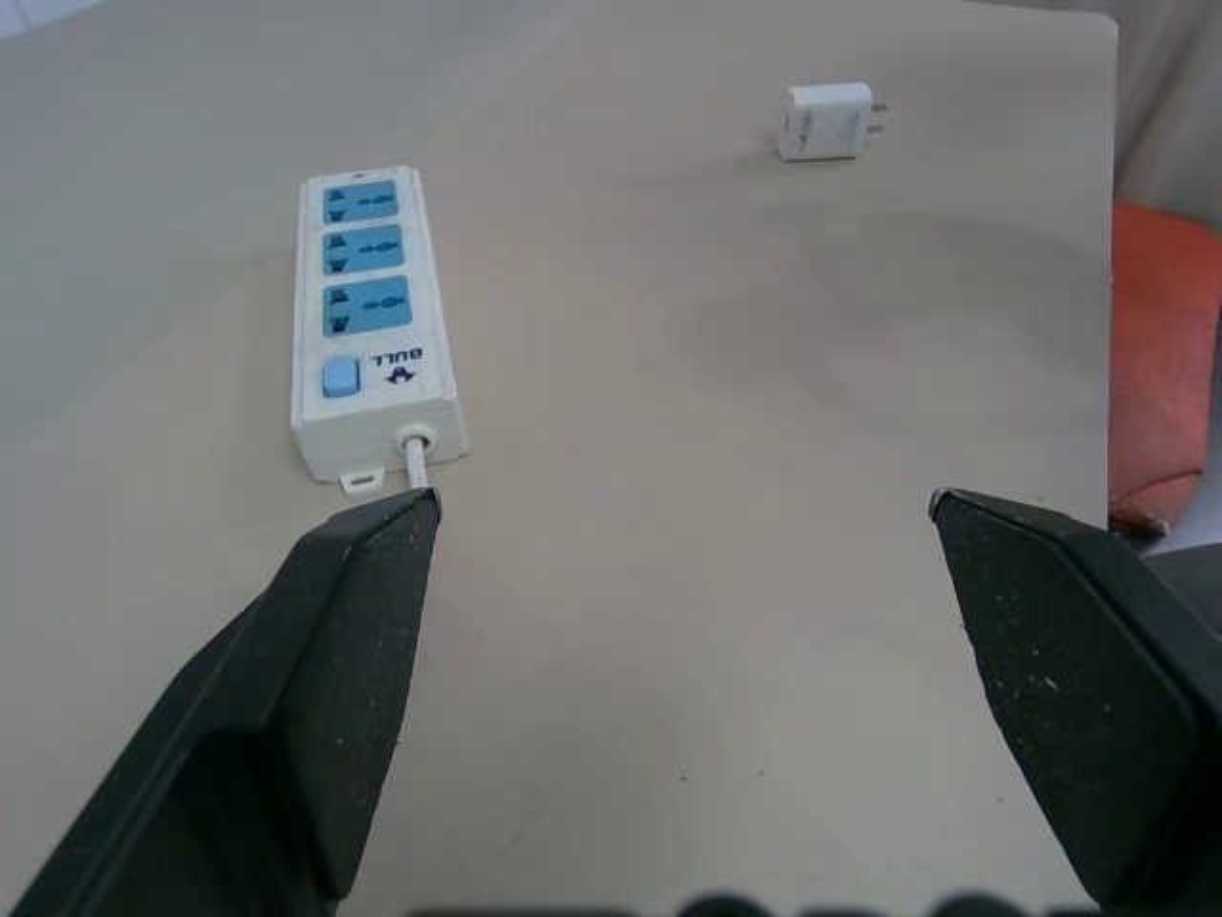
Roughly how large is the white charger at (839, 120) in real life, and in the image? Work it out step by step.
Real size ~ 5.0 cm
Endpoints: (784, 124), (870, 119)
Size in the image = sqrt((870 - 784)**2 + (124 - 119)**2) = 86 px
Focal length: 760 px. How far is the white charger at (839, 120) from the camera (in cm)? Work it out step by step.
Depth = focal length * real size / size in the image = 760 * 5.0 / 86 = 44.2 cm
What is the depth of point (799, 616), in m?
0.239
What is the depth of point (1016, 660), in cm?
8.3
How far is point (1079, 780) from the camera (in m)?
0.072
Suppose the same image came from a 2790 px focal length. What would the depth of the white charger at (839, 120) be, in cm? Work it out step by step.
Depth = focal length * real size / size in the image = 2790 * 5.0 / 86 = 162.2 cm
